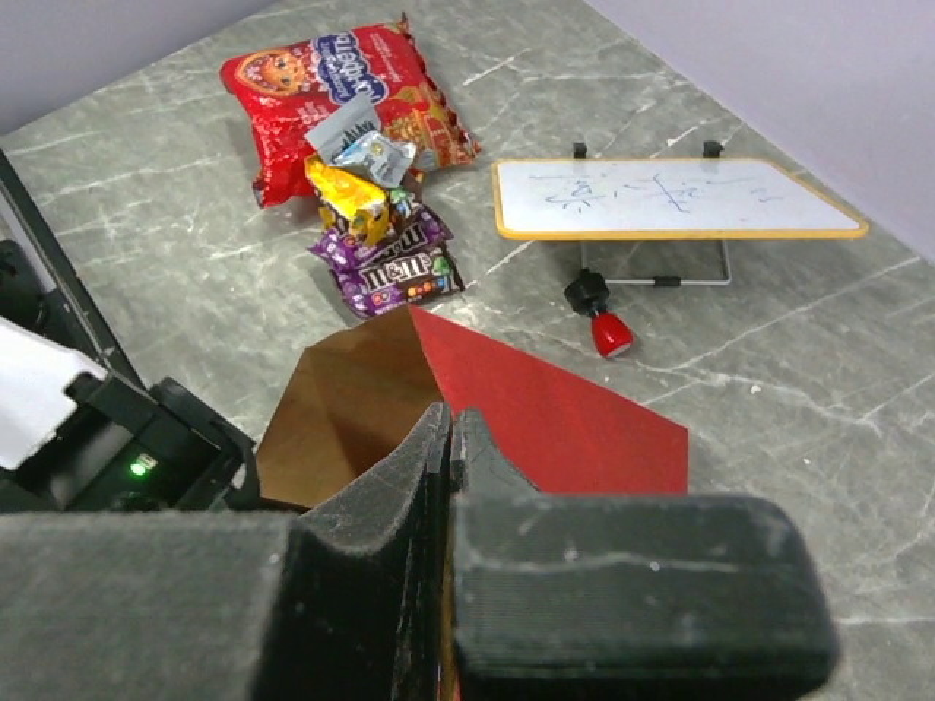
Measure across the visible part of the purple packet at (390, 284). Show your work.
Actual size ≈ 11.6 cm
Edge pixels: (342, 296), (456, 268)
Apparent size = sqrt((456 - 342)^2 + (296 - 268)^2) = 117 px
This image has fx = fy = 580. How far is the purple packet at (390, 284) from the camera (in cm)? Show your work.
Depth = focal length * actual size / apparent size = 580 * 11.6 / 117 = 57.5 cm
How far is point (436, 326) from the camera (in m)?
0.284
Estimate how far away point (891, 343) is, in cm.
56.1
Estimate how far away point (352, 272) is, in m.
0.558
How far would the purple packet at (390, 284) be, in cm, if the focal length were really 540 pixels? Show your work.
Depth = focal length * actual size / apparent size = 540 * 11.6 / 117 = 53.5 cm
